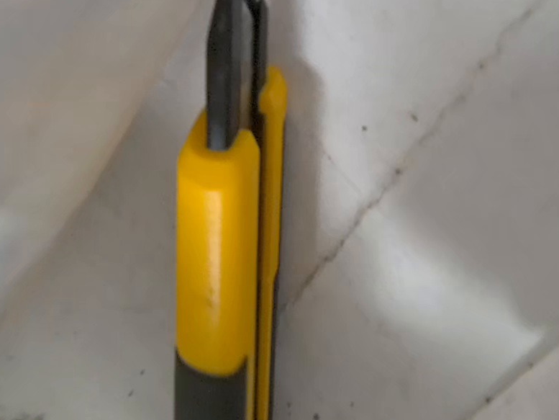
Q: Give me the depth of the surface at (x=409, y=290).
[a] 5 inches
[b] 1 inch
[c] 2 inches
[d] 10 inches
A: a
Q: From the camera, how far is the surface at (x=61, y=288)?
[a] 4 inches
[b] 6 inches
A: b
Q: What depth would a depth sensor at the camera report for the surface at (x=344, y=203)?
[a] 7 inches
[b] 5 inches
A: b
